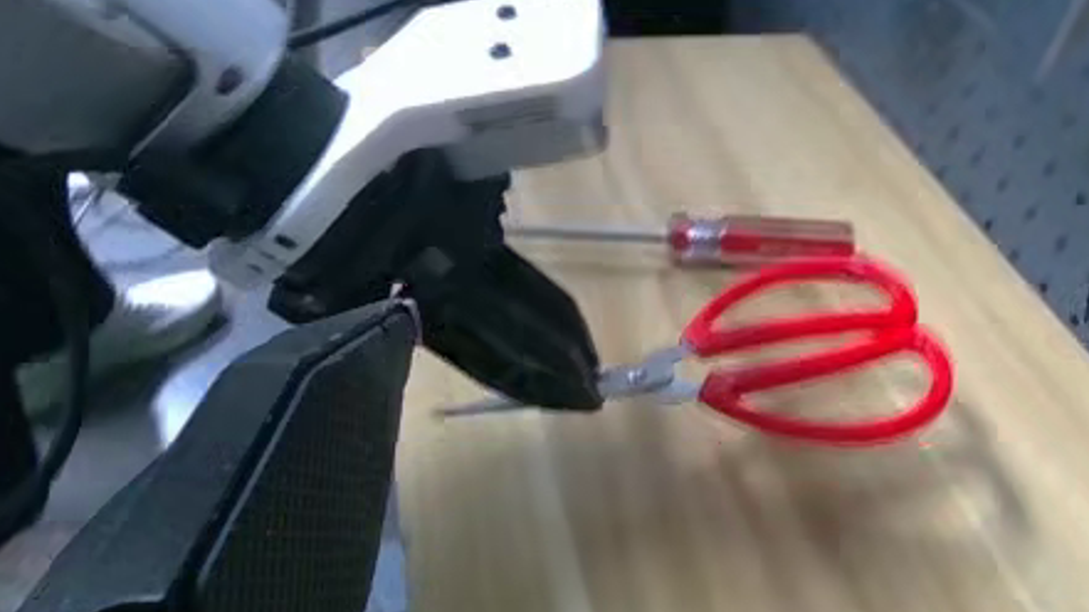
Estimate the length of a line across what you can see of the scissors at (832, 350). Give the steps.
Physical span ~ 10.7 cm
Edge pixels: (663, 350), (944, 350)
Apparent span = 944 - 663 = 281 px
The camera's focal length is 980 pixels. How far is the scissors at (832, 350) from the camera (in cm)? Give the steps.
Depth = focal length * physical span / apparent span = 980 * 10.7 / 281 = 37.3 cm
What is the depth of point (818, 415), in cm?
35.6
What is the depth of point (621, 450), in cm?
33.5
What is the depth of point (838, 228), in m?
0.435
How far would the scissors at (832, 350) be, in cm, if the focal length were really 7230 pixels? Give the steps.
Depth = focal length * physical span / apparent span = 7230 * 10.7 / 281 = 275.3 cm
